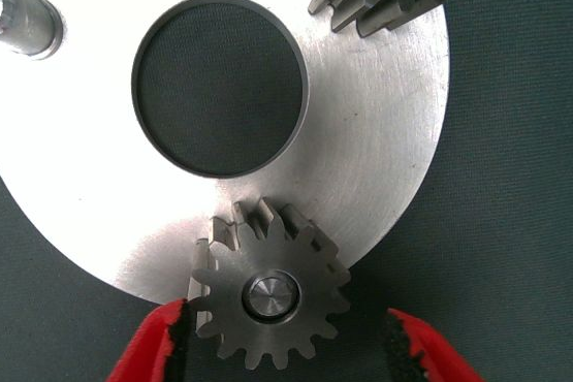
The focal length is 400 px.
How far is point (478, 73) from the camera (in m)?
0.121
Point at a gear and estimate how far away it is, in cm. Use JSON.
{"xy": [268, 276], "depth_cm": 9.6}
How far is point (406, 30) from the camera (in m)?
0.109
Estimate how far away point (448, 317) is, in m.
0.142
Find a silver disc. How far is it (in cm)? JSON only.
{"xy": [124, 213], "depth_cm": 11.8}
